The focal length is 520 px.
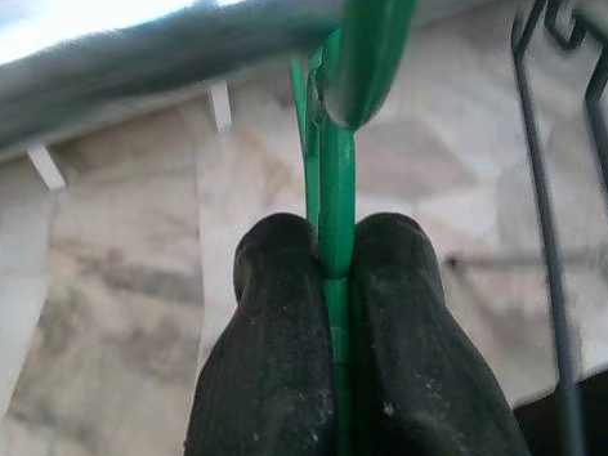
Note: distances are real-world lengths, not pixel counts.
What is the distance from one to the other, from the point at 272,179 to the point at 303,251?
1.007 metres

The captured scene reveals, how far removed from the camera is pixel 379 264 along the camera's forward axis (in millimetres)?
77

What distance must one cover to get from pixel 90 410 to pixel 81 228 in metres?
0.362

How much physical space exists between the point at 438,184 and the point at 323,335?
1.051 meters

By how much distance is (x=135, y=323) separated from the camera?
0.897 metres

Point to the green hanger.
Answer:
(336, 191)

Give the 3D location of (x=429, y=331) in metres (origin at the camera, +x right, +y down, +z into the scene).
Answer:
(0.016, 0.013, 0.065)

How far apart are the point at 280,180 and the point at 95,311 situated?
43.8 cm

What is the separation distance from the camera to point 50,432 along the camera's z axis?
0.799 metres

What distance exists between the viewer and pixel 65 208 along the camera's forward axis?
1.040 m

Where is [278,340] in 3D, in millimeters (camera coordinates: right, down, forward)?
(-3, 14, 63)

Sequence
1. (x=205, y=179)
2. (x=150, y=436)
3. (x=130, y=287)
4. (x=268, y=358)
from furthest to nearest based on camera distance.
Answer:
1. (x=205, y=179)
2. (x=130, y=287)
3. (x=150, y=436)
4. (x=268, y=358)

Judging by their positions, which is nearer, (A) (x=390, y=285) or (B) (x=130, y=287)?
(A) (x=390, y=285)

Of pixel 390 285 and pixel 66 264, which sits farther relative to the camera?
pixel 66 264

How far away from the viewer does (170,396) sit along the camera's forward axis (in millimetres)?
830

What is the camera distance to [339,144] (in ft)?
0.257

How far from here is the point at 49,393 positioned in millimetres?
830

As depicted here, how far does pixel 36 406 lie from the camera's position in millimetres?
819
